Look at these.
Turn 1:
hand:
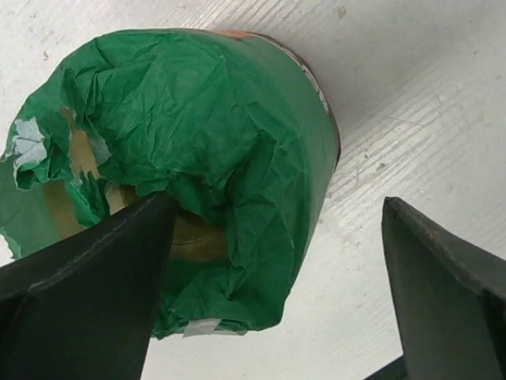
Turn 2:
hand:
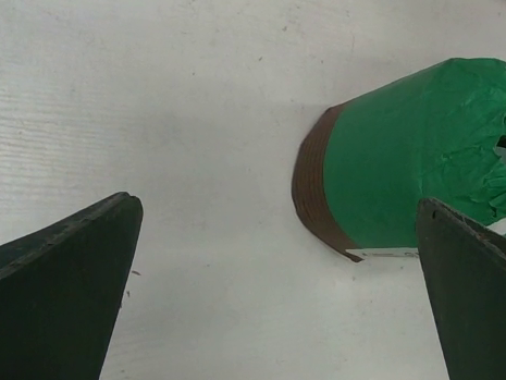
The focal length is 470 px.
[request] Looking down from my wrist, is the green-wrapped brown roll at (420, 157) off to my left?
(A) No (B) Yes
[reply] A
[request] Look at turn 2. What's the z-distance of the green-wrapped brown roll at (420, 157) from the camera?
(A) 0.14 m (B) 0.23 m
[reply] B
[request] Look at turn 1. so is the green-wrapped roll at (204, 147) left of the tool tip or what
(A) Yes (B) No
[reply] A
